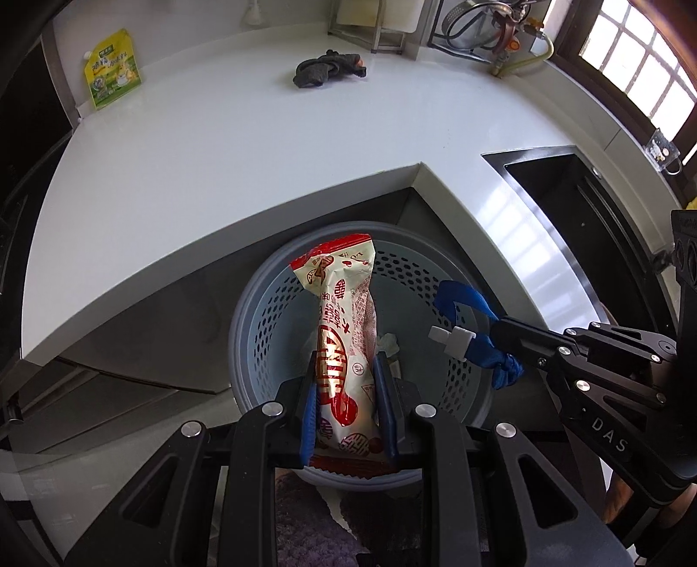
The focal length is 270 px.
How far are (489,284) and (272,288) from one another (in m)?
0.21

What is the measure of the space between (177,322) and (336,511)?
2.599 ft

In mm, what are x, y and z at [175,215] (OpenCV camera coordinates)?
(-145, -64, 182)

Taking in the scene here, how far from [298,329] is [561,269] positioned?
1.185 feet

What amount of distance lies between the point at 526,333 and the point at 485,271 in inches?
4.69

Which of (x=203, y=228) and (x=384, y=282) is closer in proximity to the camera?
(x=203, y=228)

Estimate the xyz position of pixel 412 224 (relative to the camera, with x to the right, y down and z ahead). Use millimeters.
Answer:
(80, -85, 323)

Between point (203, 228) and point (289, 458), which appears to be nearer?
point (289, 458)

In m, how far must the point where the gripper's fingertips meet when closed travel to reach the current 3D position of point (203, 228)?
0.15

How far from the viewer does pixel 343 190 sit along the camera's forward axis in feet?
0.73

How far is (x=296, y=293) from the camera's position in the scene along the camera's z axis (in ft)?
1.06

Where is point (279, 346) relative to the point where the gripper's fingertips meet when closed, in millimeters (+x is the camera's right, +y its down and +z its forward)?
(-91, 36, 211)

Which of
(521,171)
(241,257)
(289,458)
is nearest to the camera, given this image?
(289,458)

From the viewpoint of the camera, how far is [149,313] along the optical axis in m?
0.23

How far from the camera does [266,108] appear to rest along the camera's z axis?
25.4cm

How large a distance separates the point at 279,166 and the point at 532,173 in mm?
388

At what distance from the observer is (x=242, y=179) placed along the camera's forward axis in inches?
7.99

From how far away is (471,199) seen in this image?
0.23 m

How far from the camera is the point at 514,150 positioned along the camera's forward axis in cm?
28.8

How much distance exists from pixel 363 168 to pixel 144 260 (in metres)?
0.20

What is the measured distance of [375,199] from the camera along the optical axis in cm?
26.6

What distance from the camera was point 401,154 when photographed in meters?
0.24

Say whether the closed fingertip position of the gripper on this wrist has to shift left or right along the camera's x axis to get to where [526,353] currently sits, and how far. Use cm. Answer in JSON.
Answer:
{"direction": "right", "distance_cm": 9.2}

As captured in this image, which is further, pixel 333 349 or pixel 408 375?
pixel 408 375

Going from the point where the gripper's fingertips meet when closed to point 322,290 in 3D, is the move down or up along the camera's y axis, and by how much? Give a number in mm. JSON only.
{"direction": "up", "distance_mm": 36}

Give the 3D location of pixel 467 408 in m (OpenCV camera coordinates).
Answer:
(0.121, 0.118, 0.233)

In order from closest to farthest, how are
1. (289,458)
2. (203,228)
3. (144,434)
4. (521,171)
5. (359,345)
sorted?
(289,458) < (359,345) < (203,228) < (521,171) < (144,434)
